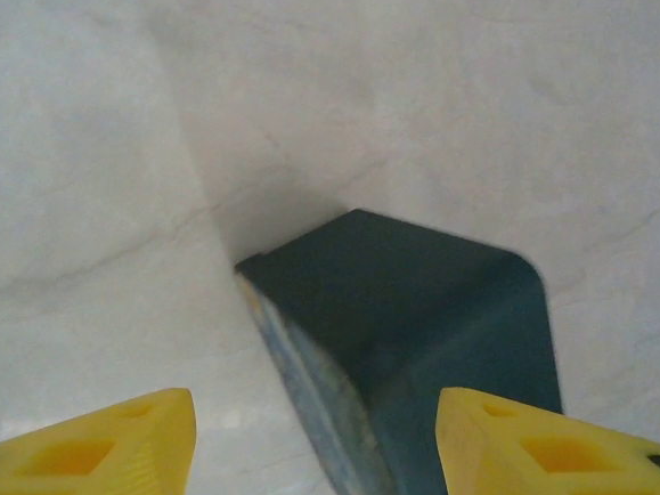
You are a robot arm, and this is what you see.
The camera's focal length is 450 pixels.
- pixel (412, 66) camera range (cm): 25.1
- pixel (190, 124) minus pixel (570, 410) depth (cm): -19.4
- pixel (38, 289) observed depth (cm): 19.4
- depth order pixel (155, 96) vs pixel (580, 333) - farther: pixel (580, 333)
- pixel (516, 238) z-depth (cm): 32.1
